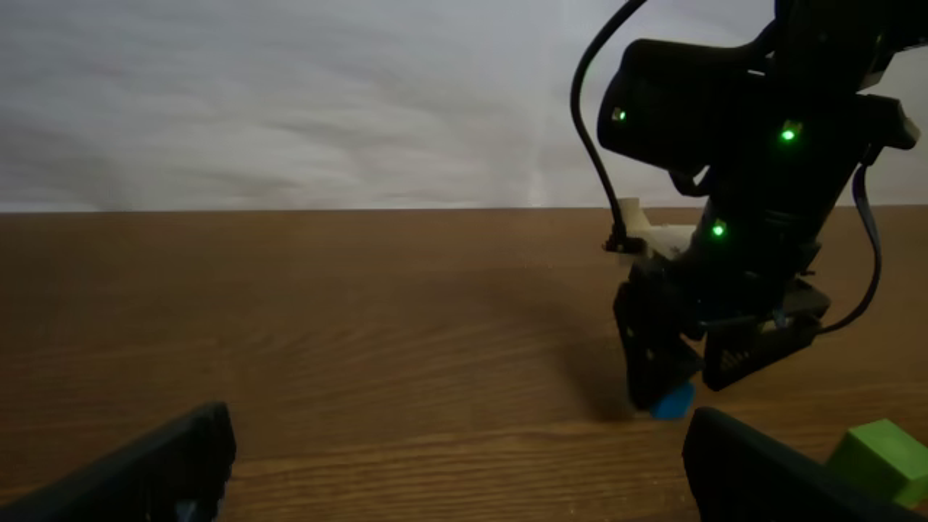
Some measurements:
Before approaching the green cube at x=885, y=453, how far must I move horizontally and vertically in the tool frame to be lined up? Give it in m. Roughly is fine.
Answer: Shift 0.20 m to the right and 0.10 m down.
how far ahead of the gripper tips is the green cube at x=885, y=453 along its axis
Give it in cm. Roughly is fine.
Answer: Around 10 cm to go.
